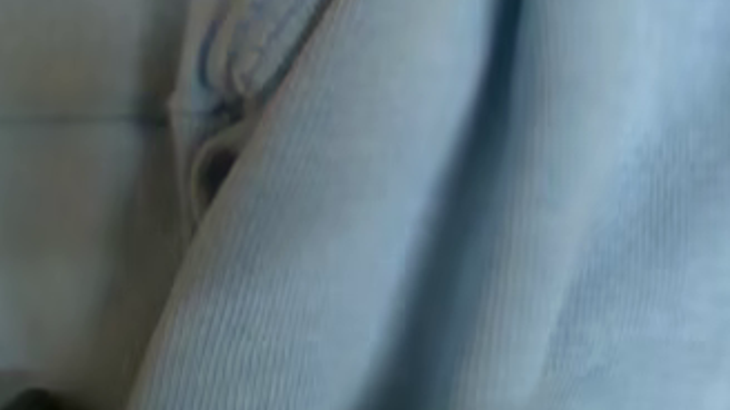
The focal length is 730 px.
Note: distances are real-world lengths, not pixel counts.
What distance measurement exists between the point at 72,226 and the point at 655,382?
0.08 metres

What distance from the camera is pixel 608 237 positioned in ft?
0.36

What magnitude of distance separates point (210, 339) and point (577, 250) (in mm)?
52

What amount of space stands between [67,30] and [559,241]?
7.2 cm

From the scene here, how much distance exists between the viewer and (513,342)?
94 millimetres

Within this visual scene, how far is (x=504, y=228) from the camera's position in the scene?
0.322 ft

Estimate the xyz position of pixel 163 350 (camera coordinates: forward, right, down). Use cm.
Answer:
(8.3, -2.4, 1.7)

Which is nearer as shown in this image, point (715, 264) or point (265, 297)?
point (265, 297)

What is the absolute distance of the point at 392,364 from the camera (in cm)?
9.5

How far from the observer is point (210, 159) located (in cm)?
9.7

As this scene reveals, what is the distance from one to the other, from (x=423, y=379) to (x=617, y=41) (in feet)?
0.18

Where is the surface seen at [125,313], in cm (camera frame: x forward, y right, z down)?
(9.6, -3.3, 1.5)

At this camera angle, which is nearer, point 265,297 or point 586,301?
point 265,297

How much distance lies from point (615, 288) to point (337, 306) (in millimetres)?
43

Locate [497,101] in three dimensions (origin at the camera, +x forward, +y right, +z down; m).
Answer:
(0.104, 0.018, -0.015)

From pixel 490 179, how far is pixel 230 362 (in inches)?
1.68

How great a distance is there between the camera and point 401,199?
9.4 centimetres

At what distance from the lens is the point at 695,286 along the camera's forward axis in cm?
11.0

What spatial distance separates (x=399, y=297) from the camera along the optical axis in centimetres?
9.4

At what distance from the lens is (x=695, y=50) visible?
113 mm

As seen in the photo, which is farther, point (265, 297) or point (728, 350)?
point (728, 350)
